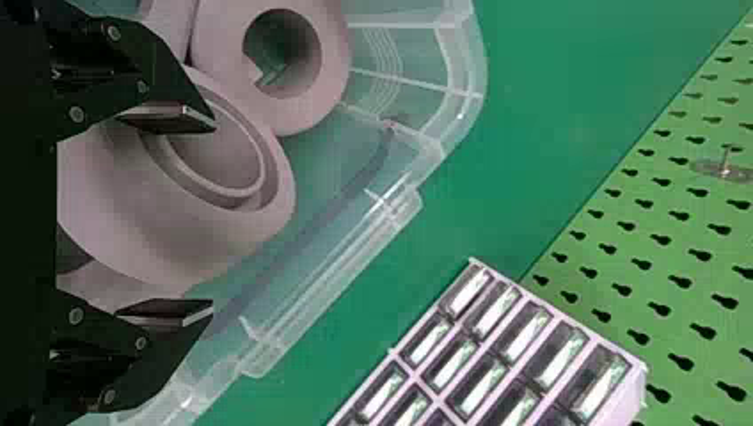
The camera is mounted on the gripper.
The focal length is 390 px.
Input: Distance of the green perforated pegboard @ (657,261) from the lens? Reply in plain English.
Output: Roughly 54.7cm.
